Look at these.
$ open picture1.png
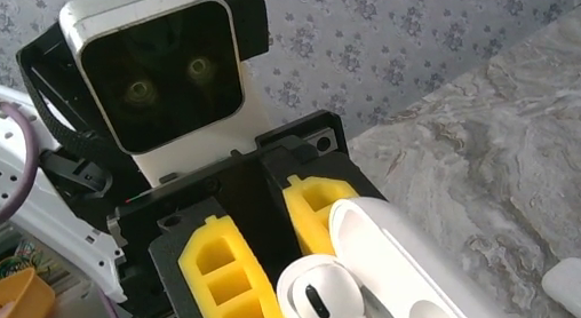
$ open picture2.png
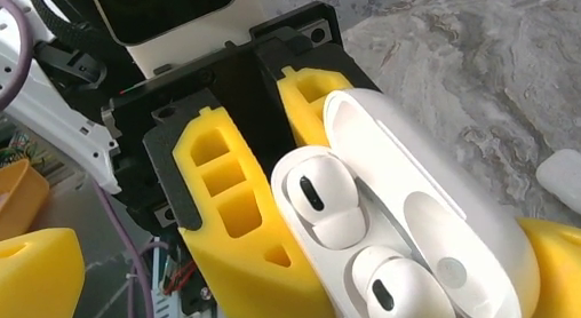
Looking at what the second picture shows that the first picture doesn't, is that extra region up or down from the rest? down
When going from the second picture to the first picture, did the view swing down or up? up
